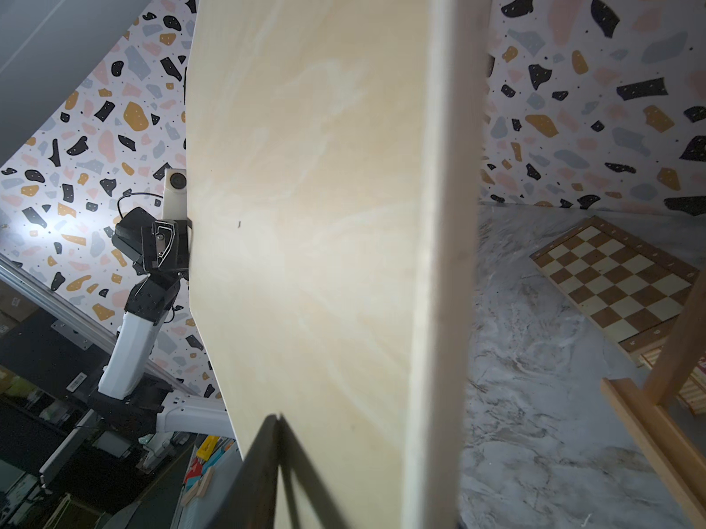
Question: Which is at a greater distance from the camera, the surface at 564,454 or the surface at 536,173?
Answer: The surface at 536,173.

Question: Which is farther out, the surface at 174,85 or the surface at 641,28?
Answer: The surface at 174,85.

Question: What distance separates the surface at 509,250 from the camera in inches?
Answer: 26.7 in.

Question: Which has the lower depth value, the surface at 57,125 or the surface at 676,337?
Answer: The surface at 676,337.

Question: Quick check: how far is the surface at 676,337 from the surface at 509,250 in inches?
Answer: 16.5 in.

